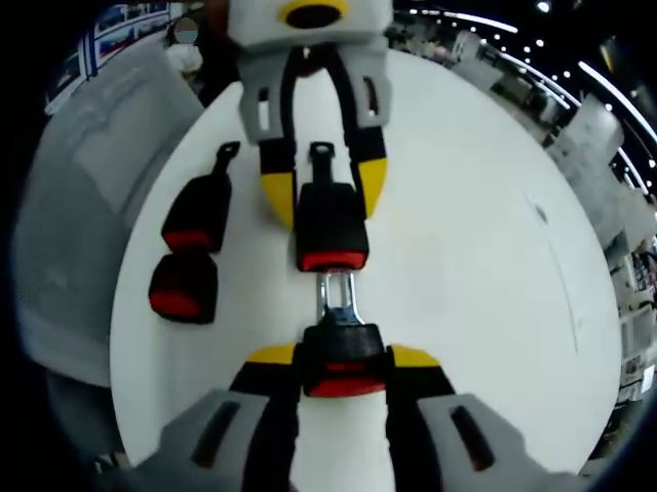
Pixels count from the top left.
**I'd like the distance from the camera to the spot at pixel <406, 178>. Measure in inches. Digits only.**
8.9

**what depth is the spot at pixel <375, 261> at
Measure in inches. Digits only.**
6.7

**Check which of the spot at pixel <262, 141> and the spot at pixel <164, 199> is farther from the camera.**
spot at pixel <164, 199>

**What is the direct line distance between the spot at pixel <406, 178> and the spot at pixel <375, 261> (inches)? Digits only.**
4.6

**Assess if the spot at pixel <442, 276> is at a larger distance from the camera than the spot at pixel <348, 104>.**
yes

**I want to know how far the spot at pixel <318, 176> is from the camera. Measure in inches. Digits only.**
7.6

